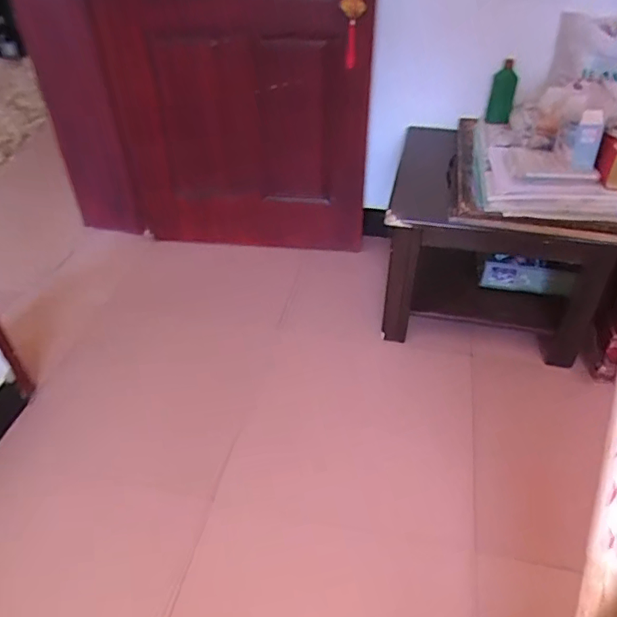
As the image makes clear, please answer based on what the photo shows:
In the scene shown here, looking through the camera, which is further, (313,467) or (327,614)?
(313,467)

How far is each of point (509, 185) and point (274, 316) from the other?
0.939 meters

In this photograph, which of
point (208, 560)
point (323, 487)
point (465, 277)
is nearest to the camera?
point (208, 560)

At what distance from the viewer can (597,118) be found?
1.123 metres

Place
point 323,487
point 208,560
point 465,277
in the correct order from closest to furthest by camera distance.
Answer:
1. point 208,560
2. point 323,487
3. point 465,277

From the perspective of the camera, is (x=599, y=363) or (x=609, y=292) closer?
(x=609, y=292)

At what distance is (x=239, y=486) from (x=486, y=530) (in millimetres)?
585

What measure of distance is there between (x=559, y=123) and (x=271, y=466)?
1.097 meters

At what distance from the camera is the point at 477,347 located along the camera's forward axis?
60.25 inches

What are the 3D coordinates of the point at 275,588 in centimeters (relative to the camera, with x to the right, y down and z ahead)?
(-7.4, 63.2, 121.0)

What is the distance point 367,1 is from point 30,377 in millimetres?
1309

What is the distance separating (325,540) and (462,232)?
0.793 m

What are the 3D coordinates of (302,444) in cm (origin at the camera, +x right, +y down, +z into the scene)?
(-1.5, 35.8, 141.9)

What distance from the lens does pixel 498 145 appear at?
1.360m

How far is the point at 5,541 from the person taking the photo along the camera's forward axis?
1355mm

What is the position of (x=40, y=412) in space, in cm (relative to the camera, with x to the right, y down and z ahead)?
(-75.4, 29.3, 151.4)

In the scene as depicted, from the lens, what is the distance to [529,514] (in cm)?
124.3

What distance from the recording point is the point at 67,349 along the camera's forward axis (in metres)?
1.587

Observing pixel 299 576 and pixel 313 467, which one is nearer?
pixel 299 576

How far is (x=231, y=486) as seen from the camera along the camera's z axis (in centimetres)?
128.1

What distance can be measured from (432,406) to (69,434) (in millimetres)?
1044

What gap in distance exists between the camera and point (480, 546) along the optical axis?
48.33 inches

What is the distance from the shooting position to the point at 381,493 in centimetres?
133.0
